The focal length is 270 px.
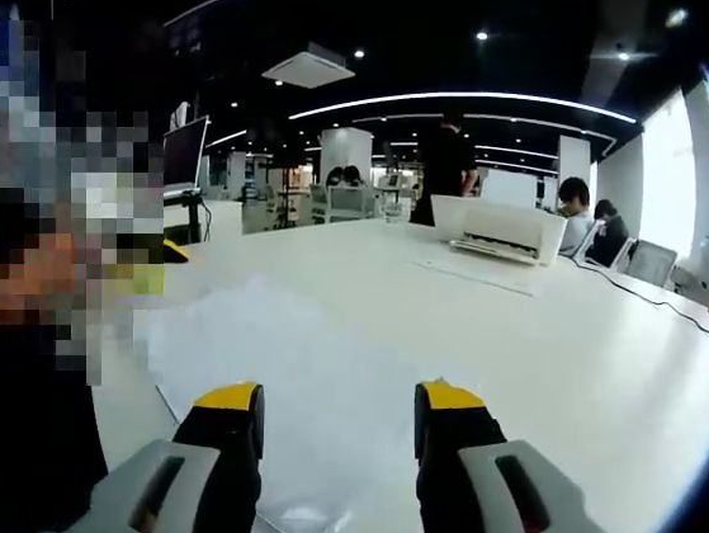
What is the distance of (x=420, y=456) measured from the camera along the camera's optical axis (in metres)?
0.077

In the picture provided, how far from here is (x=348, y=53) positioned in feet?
8.862

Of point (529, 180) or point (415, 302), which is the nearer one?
point (415, 302)

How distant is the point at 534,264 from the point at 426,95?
406.3 cm

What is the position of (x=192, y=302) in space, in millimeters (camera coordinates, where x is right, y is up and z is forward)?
(-214, -49, 306)

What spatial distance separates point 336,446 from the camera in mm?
139

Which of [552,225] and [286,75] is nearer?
[552,225]

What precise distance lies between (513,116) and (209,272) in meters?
5.514

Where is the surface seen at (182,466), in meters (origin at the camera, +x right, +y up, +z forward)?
(-0.045, -0.054, 0.045)

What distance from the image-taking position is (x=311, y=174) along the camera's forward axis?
17.141 feet

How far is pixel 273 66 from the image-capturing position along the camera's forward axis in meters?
2.589

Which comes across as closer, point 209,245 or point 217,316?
point 217,316

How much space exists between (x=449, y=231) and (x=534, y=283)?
14.62 inches

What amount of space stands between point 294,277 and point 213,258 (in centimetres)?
21.7

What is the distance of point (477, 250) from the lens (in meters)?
0.723

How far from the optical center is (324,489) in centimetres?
10.6

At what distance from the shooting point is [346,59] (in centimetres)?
274.5

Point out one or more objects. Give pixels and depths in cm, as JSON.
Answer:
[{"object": "white printer", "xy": [499, 229], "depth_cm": 70.6}]
